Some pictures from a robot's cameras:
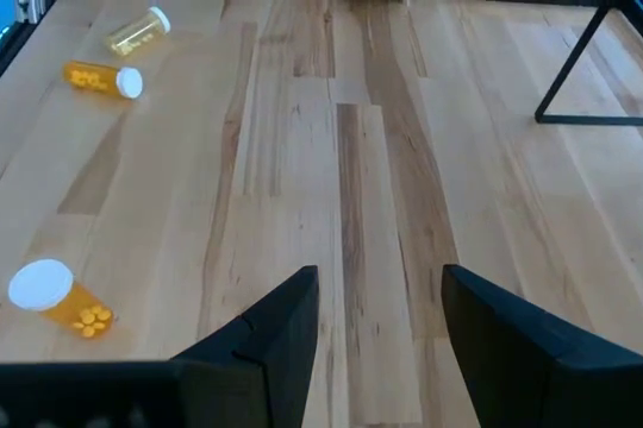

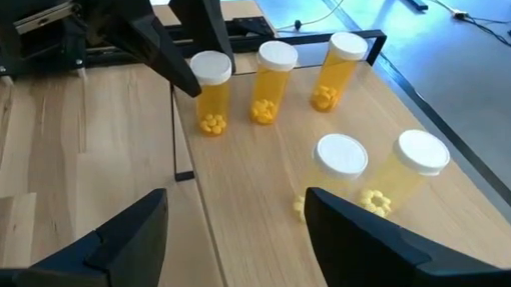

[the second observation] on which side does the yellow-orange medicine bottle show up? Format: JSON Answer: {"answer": "right"}
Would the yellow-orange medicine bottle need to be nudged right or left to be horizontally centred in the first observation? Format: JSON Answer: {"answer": "right"}
